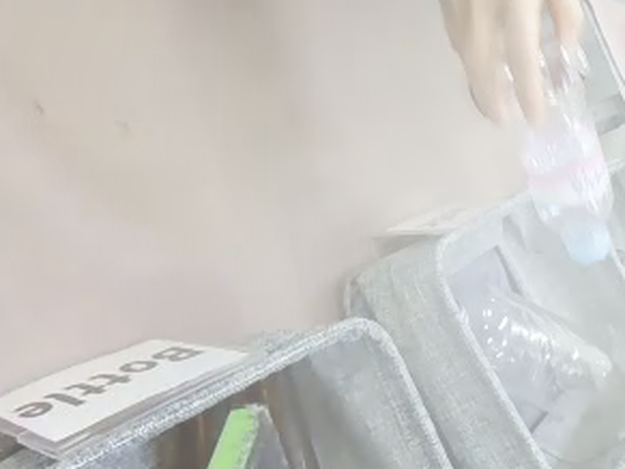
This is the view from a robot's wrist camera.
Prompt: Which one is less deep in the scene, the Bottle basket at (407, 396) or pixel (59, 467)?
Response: pixel (59, 467)

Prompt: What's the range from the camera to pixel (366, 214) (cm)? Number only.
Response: 59.9

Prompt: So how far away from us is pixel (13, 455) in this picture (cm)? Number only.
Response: 32.5

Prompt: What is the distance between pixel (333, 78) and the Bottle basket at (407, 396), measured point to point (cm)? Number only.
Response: 30.0

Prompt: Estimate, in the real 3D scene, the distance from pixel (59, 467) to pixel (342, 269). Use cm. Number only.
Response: 31.8

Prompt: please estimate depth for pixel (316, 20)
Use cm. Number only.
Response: 63.9

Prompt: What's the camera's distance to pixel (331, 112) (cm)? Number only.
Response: 61.0

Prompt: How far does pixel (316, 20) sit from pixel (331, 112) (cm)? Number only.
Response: 8.9

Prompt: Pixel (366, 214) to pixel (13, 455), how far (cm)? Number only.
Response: 34.6

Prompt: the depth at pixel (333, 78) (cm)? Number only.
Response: 63.1

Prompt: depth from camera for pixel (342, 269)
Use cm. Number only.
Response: 55.2

